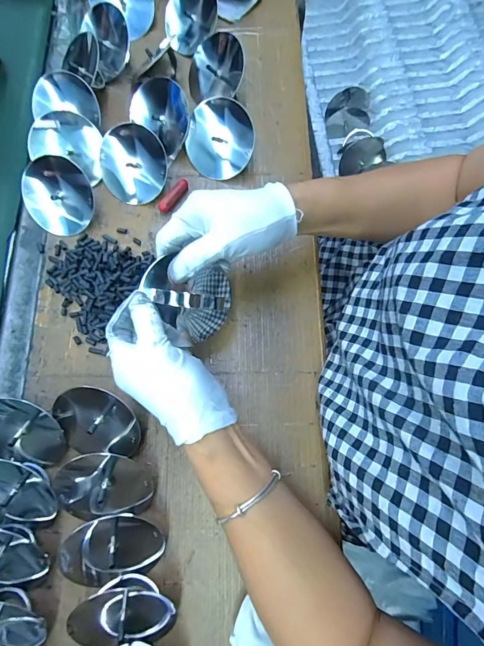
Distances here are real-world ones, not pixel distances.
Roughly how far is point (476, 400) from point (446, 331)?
45 millimetres

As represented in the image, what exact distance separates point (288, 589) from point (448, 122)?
2.659 feet

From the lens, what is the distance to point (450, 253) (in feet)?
0.671

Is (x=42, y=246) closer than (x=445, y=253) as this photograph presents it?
No

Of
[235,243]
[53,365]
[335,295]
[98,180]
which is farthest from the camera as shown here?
[335,295]

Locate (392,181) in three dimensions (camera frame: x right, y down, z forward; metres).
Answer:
(0.141, -0.132, 0.339)

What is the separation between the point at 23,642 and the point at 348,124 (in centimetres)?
86.4

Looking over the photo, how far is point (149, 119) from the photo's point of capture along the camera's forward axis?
423mm

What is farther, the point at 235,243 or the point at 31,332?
the point at 31,332

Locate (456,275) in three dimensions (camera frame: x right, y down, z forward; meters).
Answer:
(0.119, -0.026, 0.202)

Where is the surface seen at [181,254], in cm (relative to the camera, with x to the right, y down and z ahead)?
(-5.1, -5.7, 29.9)

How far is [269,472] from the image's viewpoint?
29.0 centimetres

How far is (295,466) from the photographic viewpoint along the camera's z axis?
13.77 inches

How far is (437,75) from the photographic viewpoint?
728mm

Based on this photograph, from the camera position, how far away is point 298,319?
1.288 ft

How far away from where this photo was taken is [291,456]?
0.353 m

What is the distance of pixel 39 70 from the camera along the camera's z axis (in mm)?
494

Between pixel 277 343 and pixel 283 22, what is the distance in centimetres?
46.0

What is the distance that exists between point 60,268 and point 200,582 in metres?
0.350

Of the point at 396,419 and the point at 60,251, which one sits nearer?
the point at 396,419

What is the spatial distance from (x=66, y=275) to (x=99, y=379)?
0.126 metres

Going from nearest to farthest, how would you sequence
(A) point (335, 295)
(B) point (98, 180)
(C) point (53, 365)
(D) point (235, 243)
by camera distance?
(D) point (235, 243) < (C) point (53, 365) < (B) point (98, 180) < (A) point (335, 295)

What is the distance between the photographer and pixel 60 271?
400mm
